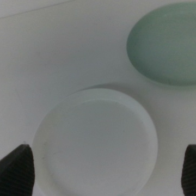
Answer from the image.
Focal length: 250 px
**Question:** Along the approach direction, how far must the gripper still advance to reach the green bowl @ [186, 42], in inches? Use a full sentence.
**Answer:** For the fingertips to be even with the green bowl @ [186, 42], the arm must advance 13.0 inches.

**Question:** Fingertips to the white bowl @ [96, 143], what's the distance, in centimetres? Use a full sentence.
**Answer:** The gap from the gripper tips to the white bowl @ [96, 143] is around 24.8 centimetres.

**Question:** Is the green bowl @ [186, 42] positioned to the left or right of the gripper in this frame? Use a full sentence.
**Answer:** For alignment with the green bowl @ [186, 42], the direction of travel is right.

